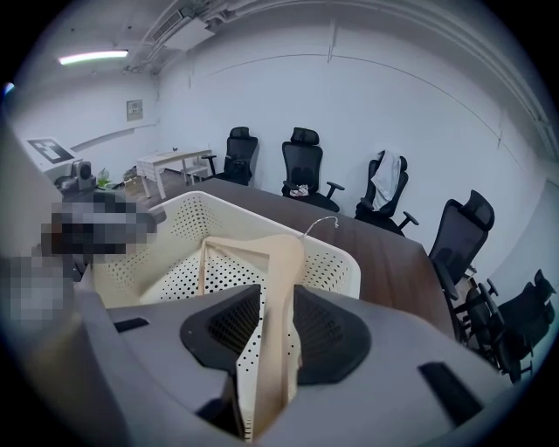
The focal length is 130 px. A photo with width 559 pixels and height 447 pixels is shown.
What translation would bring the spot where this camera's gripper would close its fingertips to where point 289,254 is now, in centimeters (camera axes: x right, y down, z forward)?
(1.9, -1.3, 5.1)

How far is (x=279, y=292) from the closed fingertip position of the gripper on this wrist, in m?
0.032

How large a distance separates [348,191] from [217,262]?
1.688 metres

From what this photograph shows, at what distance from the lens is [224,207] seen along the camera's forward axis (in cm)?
24.9

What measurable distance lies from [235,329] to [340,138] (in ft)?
5.841

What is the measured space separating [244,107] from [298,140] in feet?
3.459

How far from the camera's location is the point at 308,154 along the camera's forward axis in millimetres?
1452

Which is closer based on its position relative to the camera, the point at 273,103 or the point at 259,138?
the point at 273,103

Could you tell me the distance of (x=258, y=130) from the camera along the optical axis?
166.5cm

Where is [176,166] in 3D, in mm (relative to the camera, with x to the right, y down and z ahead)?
(-2670, -1435, 2771)

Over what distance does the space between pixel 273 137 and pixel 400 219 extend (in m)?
1.979

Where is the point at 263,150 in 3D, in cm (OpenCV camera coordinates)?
(-24.1, -104.1, 179.3)

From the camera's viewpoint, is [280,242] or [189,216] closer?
[280,242]

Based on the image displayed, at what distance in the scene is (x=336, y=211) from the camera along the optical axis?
1293 millimetres

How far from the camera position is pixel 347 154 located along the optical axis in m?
1.359

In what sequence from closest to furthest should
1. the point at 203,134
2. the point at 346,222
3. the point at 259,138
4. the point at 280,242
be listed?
the point at 280,242, the point at 346,222, the point at 259,138, the point at 203,134

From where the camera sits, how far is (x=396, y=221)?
4.413ft

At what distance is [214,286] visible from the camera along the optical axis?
24.2 centimetres

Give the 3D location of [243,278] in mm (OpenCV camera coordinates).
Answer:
(-79, 125, 267)

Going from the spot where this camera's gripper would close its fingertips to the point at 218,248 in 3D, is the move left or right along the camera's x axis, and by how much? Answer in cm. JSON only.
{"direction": "left", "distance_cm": 15.1}

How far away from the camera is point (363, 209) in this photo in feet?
4.139

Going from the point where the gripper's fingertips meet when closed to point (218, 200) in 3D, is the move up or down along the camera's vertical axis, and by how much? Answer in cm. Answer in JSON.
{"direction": "up", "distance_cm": 9.5}

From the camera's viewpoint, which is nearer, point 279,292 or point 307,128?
point 279,292

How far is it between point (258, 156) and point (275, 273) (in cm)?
204.8

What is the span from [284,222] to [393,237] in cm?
48.5

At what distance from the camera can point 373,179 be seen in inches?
46.83

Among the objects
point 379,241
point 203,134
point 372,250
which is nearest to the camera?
point 372,250
